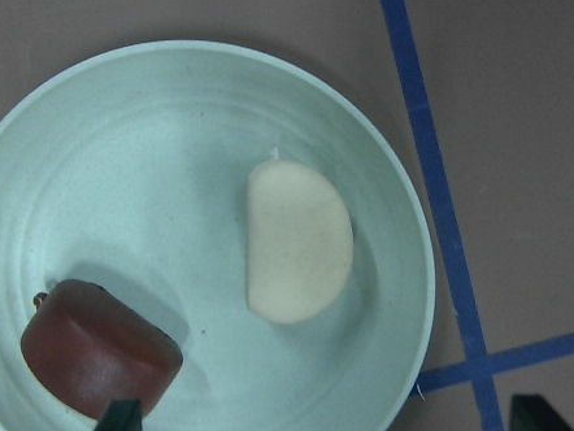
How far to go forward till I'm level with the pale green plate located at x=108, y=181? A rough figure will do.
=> 0.11 meters
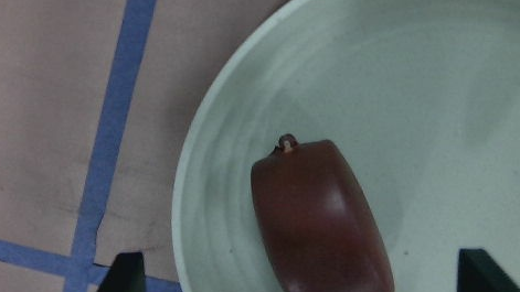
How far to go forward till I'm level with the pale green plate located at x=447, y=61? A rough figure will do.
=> 0.03 meters
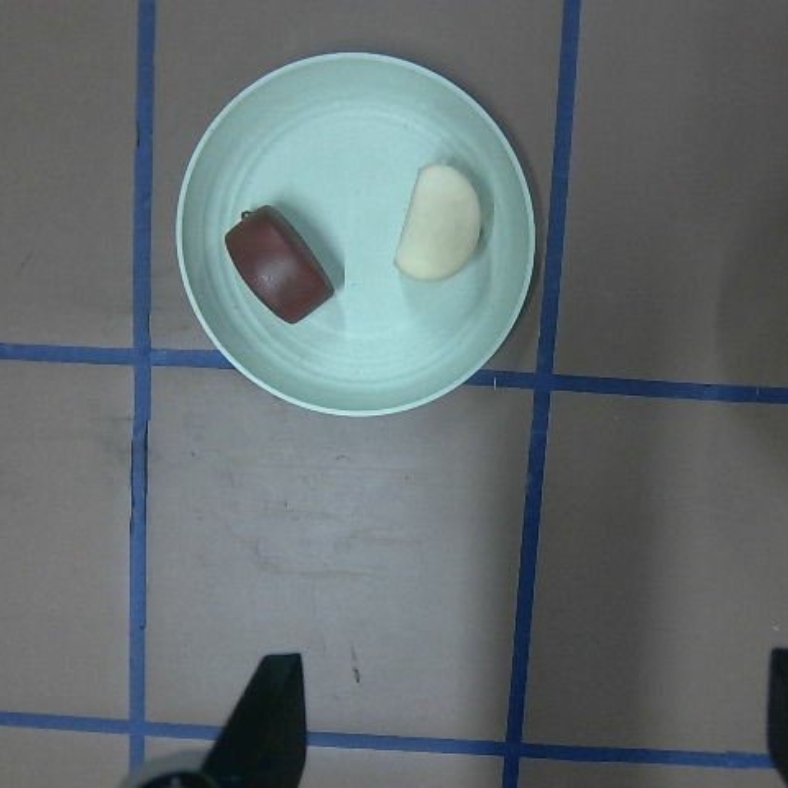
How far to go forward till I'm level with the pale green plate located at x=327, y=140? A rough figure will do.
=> 0.30 meters
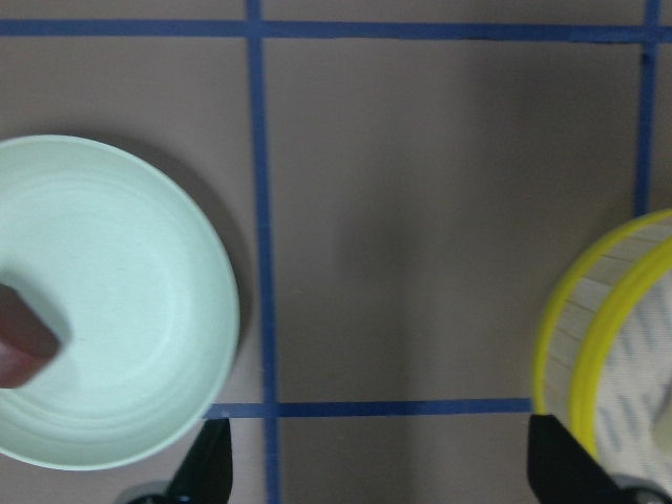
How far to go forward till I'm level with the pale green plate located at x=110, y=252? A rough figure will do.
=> 0.15 meters
